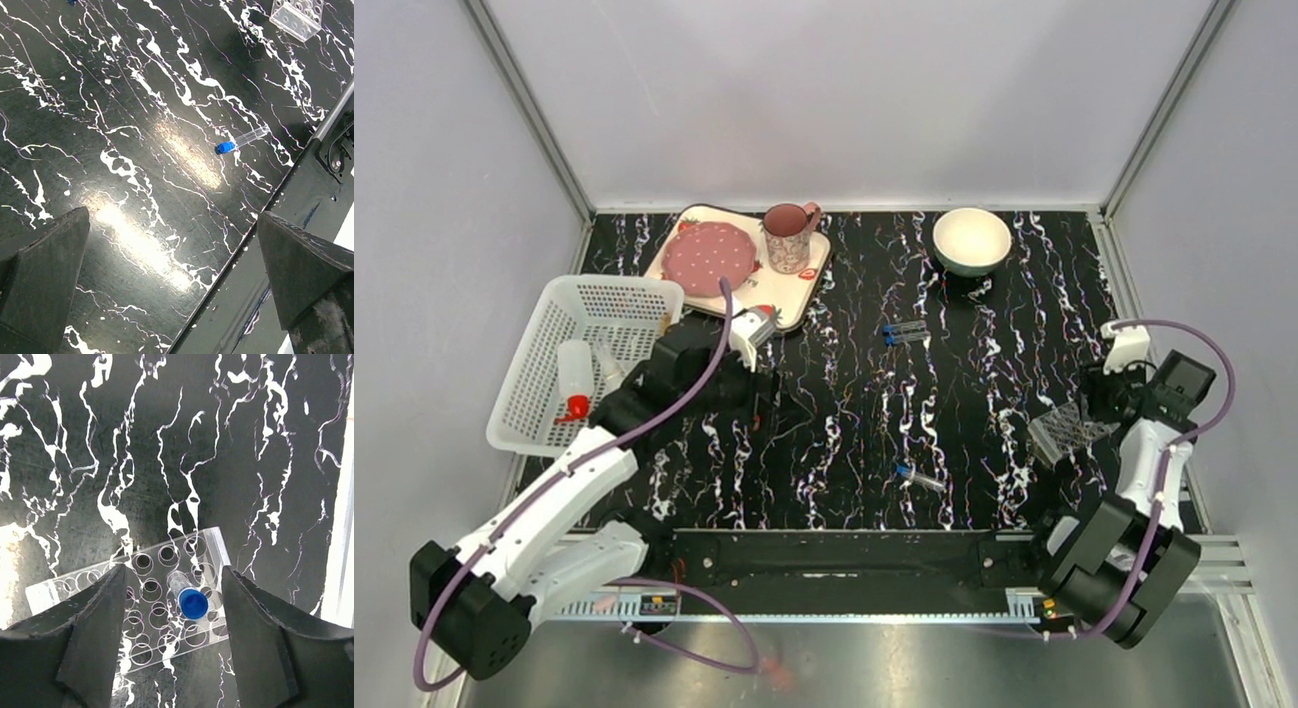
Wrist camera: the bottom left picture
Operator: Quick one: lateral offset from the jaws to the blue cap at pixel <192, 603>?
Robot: 0.4 inches to the right
